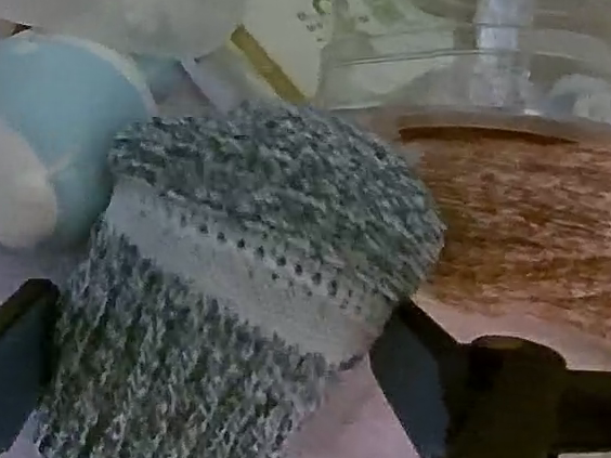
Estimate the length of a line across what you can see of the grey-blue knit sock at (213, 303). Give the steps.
True size ≈ 4.6 cm
Edges: (84, 261), (364, 352)
Size in the image = √((364 − 84)² + (352 − 261)²) = 294 px
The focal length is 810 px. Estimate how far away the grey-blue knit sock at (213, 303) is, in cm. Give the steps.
Depth = focal length × true size ÷ size in the image = 810 × 4.6 ÷ 294 = 12.7 cm
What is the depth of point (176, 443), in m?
0.121
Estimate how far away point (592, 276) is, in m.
0.124
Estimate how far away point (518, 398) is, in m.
0.078
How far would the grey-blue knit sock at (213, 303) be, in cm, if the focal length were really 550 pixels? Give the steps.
Depth = focal length × true size ÷ size in the image = 550 × 4.6 ÷ 294 = 8.6 cm
